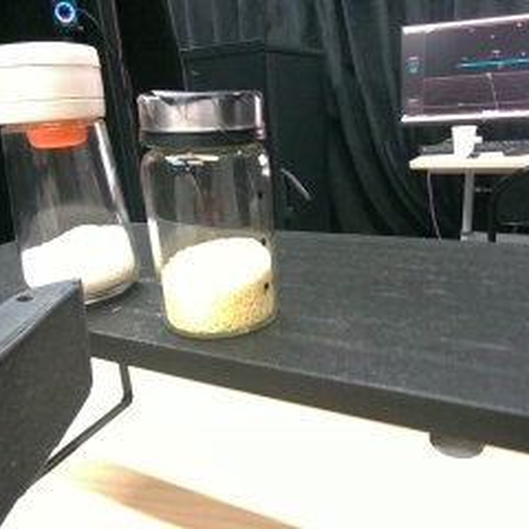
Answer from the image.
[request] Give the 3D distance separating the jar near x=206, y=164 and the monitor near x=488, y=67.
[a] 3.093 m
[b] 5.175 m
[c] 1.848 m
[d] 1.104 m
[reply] [c]
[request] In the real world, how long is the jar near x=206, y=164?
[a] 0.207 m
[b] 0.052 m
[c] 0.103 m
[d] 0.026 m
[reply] [c]
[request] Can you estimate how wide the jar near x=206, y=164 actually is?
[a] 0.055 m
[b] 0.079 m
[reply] [a]
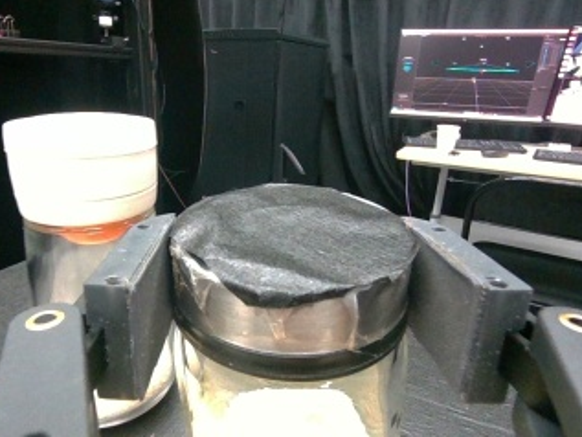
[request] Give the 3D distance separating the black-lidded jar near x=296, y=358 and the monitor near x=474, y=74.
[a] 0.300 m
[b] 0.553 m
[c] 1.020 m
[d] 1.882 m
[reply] [d]
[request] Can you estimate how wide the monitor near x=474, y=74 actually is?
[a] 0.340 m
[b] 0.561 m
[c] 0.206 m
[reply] [a]
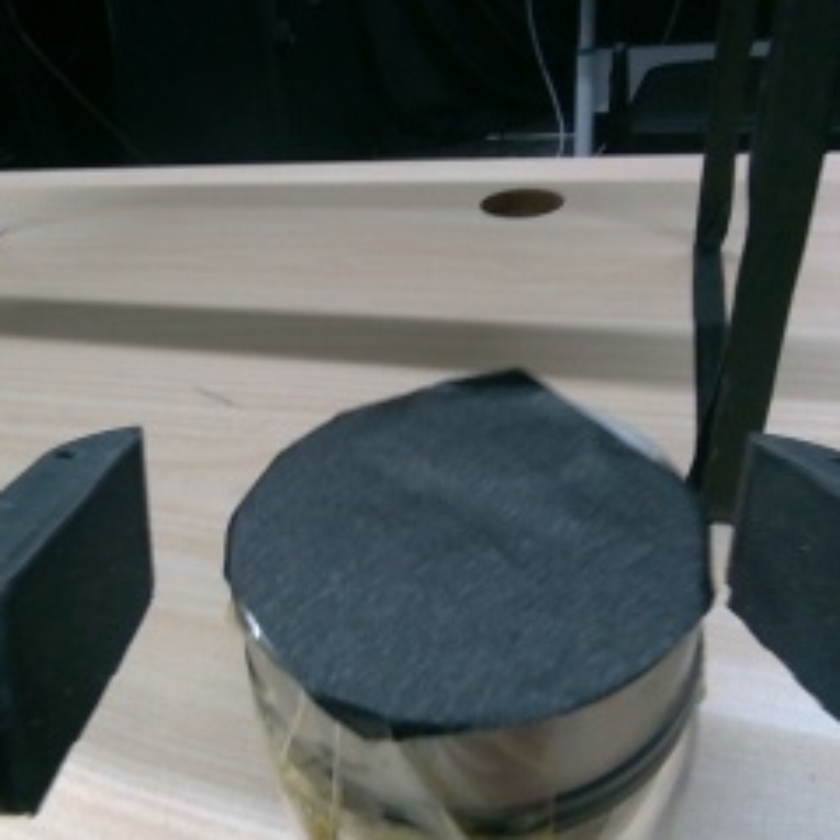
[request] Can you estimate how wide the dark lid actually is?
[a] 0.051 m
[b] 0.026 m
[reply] [a]
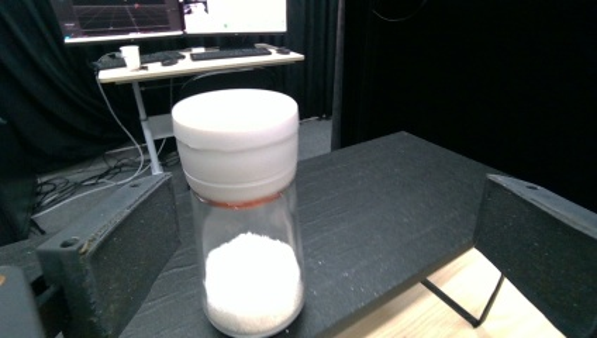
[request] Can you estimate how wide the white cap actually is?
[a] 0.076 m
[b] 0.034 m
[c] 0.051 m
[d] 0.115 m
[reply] [c]
